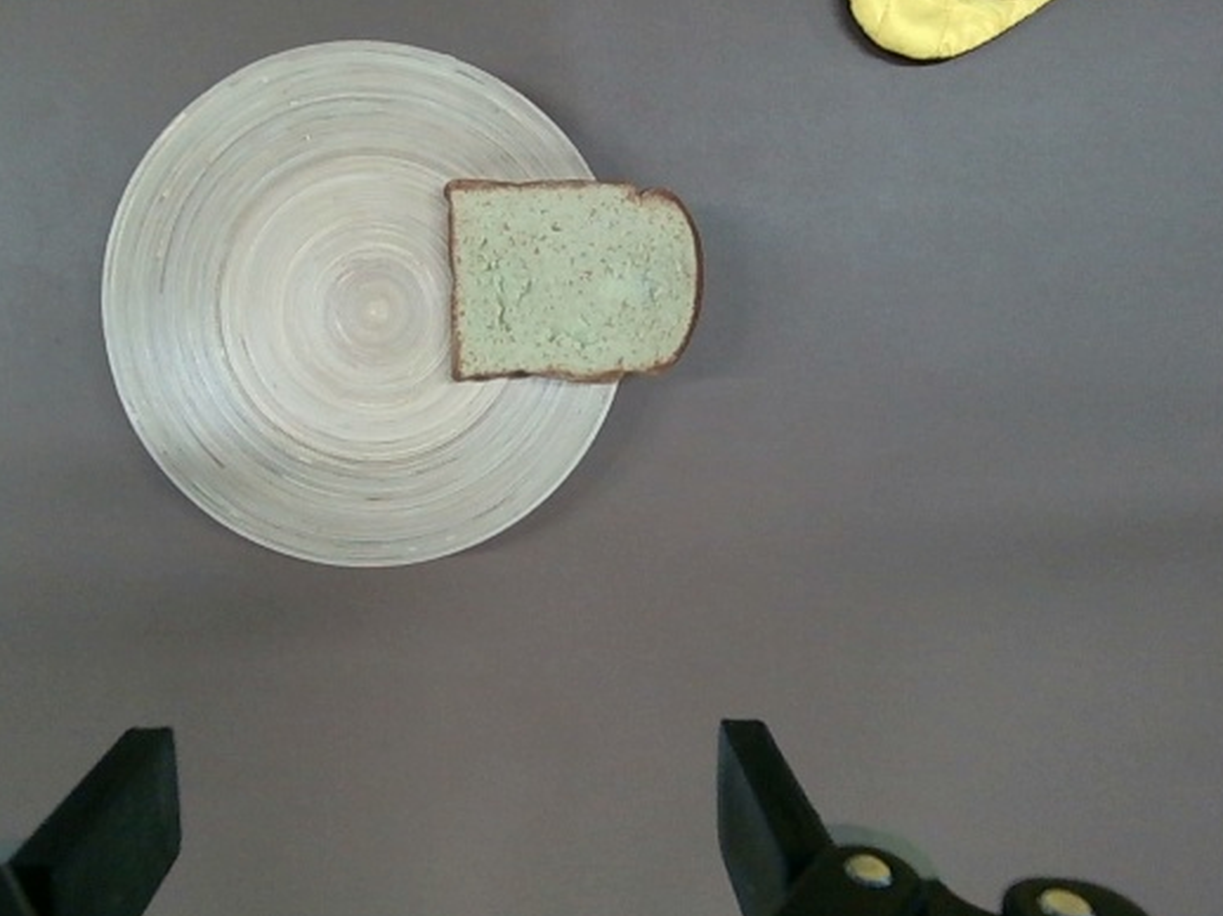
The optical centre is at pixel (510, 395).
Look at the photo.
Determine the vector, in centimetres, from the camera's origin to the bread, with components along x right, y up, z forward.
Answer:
(3.6, 6.7, 50.5)
